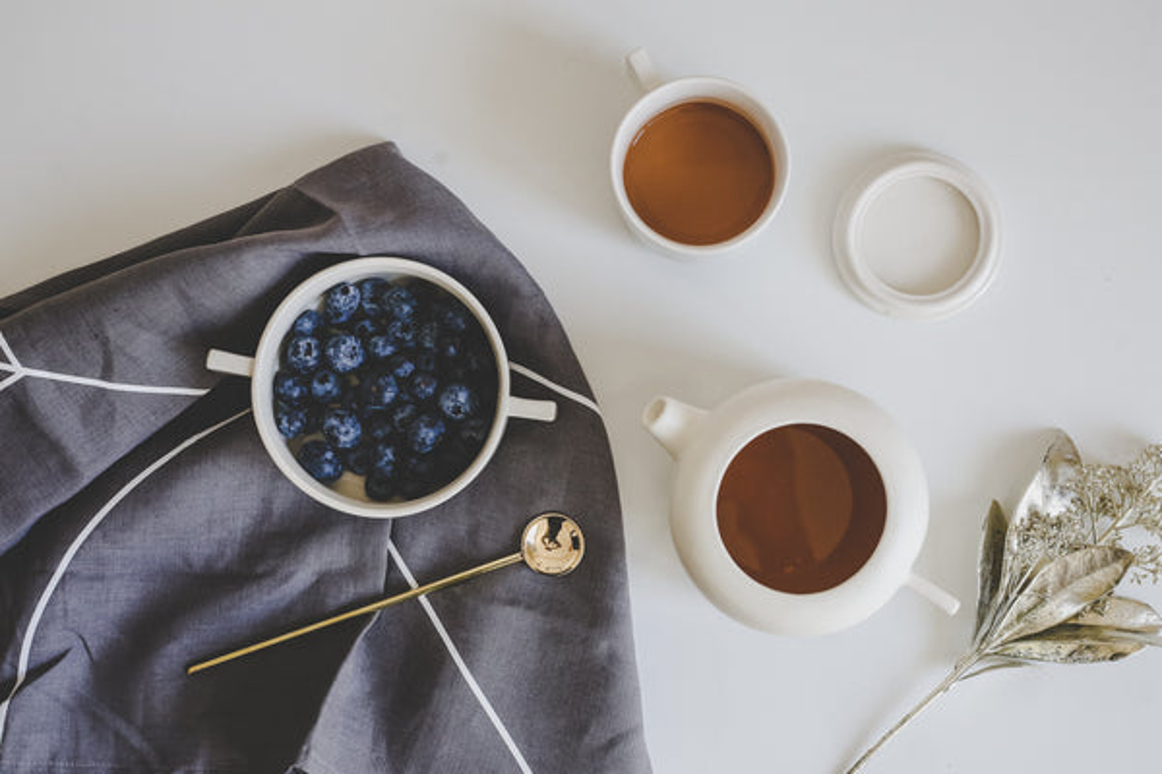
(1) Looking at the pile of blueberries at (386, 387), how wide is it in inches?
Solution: 3.6 inches
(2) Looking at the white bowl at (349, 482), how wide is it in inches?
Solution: 5.5 inches
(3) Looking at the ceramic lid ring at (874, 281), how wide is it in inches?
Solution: 2.9 inches
